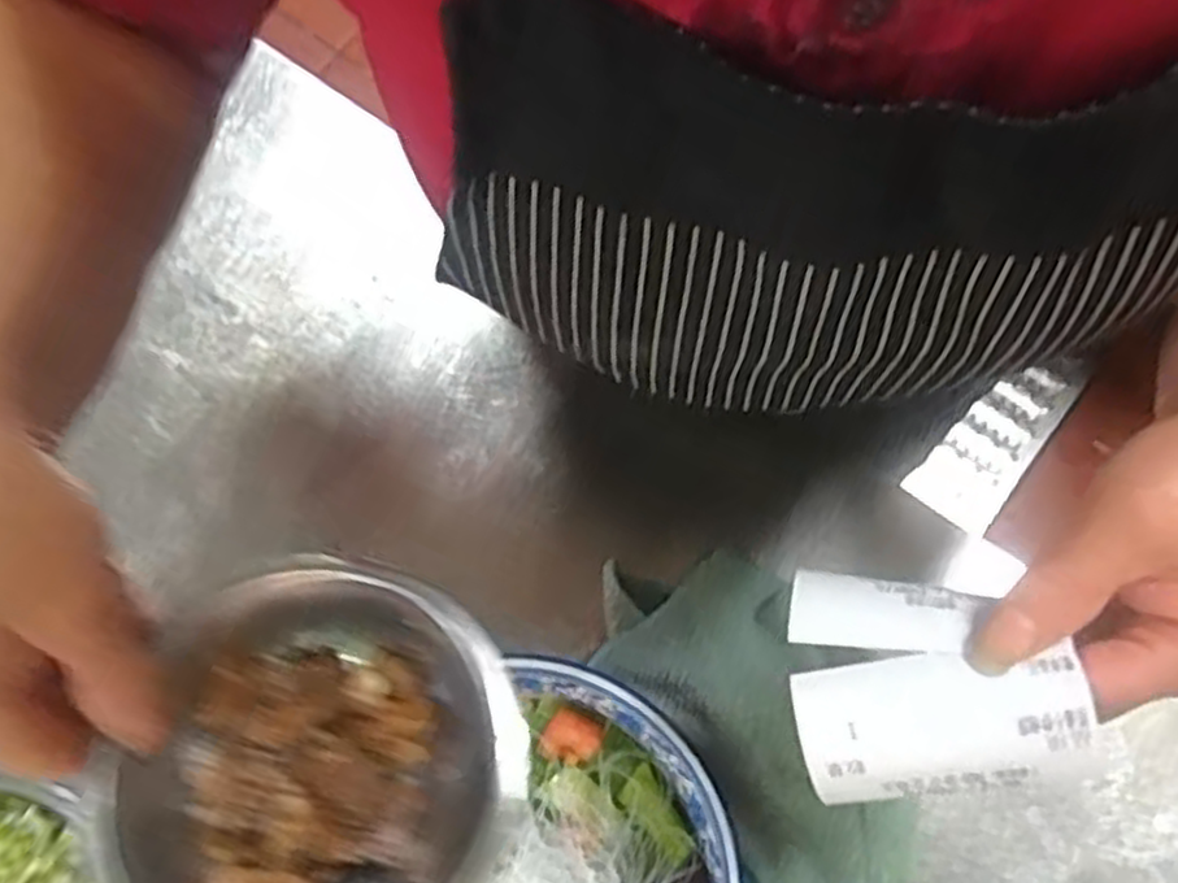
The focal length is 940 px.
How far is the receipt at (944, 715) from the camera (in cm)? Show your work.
Endpoints: (799, 745), (1091, 692)
Actual size ≈ 8.5 cm
Size in the image = √((1091 − 799)² + (745 − 692)²) = 297 px
Distance from the camera = focal length × actual size / size in the image = 940 × 8.5 / 297 = 26.9 cm
